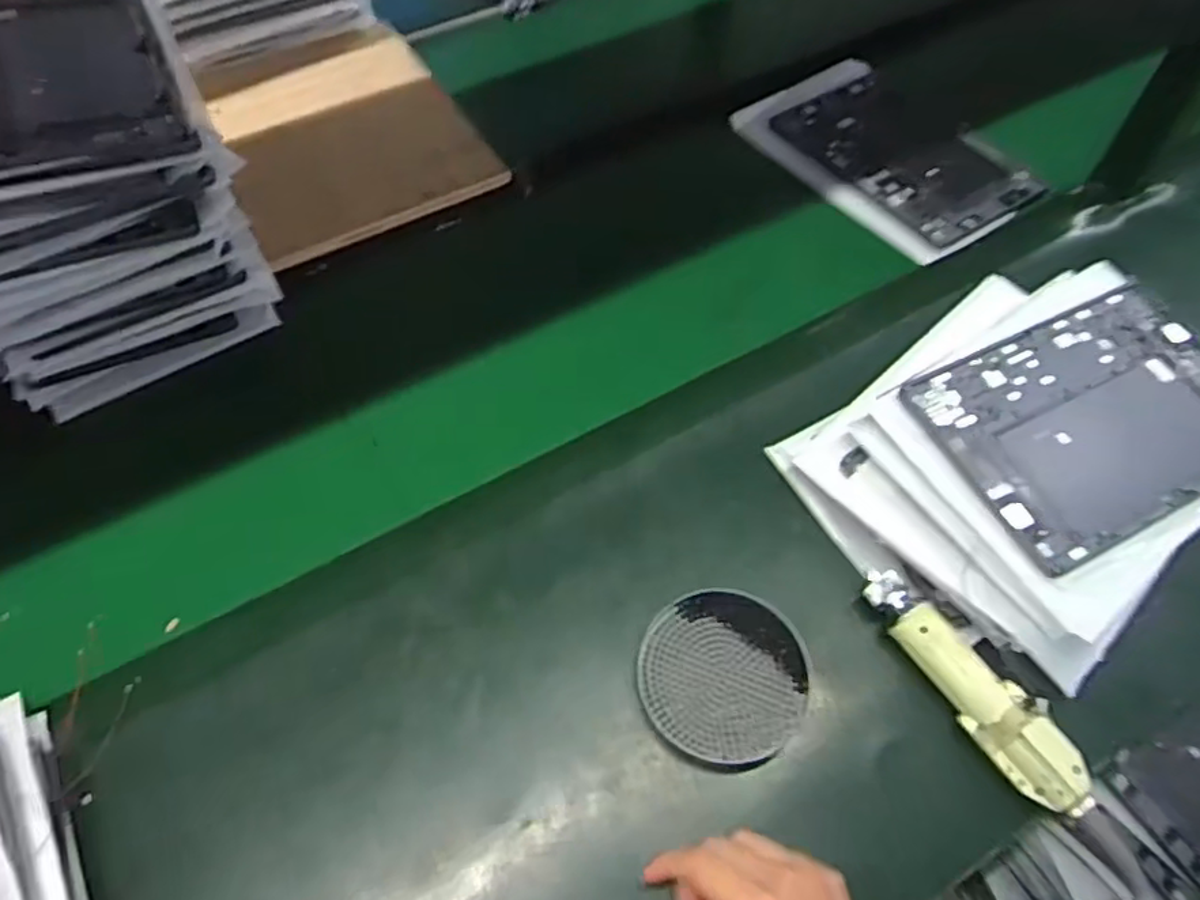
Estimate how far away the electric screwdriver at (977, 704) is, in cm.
51.5
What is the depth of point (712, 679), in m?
0.521
